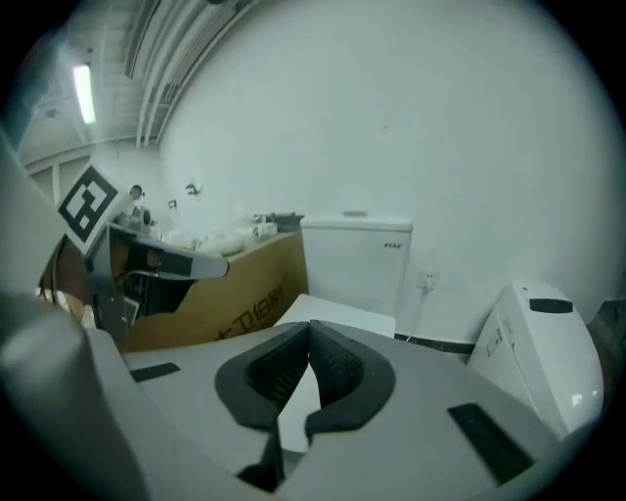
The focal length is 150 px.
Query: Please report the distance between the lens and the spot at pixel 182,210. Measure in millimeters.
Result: 1565 mm.
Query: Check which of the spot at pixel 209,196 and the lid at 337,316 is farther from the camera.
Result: The spot at pixel 209,196.
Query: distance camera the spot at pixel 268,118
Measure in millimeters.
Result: 651 mm.
